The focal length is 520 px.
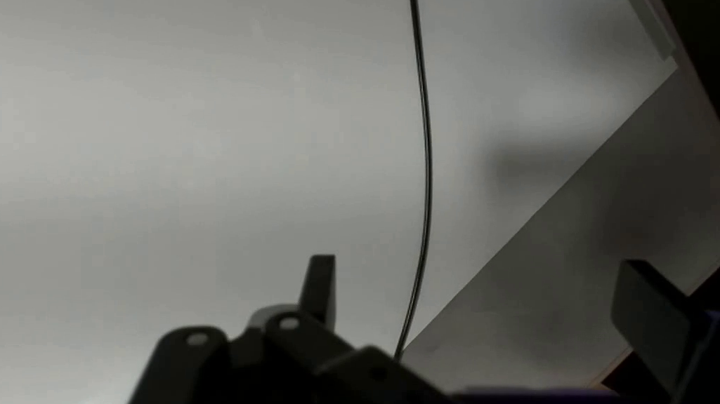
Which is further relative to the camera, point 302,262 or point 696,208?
point 696,208

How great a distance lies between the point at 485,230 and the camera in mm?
383

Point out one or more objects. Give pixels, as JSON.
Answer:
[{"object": "cable", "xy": [428, 152]}]

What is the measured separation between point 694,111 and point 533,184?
0.155 meters

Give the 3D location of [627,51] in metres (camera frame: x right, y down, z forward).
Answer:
(0.203, -0.114, 0.386)

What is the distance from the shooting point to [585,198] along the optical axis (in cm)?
39.9

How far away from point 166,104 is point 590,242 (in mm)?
328

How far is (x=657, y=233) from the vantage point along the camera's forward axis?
1.383 ft

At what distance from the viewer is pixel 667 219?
0.421 m

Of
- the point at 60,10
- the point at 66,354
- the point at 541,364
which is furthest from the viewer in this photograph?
the point at 541,364

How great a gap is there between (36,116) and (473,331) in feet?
1.060

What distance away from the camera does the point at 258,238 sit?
344 millimetres

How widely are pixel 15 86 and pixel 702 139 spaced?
490 mm

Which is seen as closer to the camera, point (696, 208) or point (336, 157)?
point (336, 157)

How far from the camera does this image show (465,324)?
0.392 metres

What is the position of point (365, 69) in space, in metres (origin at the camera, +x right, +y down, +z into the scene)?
(0.004, -0.087, 0.343)

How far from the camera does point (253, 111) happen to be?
331 mm

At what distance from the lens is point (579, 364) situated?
42.6cm
